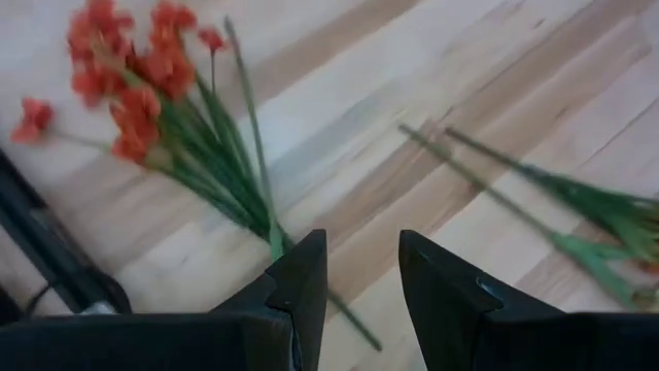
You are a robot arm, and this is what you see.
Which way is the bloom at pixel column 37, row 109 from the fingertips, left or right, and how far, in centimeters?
Approximately 22.3 cm left.
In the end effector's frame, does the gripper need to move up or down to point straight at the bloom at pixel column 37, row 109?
You'd move up.
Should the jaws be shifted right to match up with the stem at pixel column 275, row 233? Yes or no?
No.
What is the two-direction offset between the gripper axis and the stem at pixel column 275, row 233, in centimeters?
It's 5.7 cm left and 7.1 cm down in the gripper's frame.
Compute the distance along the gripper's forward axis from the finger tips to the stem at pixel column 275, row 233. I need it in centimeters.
Around 14.6 cm to go.
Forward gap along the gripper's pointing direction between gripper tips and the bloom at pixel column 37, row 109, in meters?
I'd say 0.145 m.
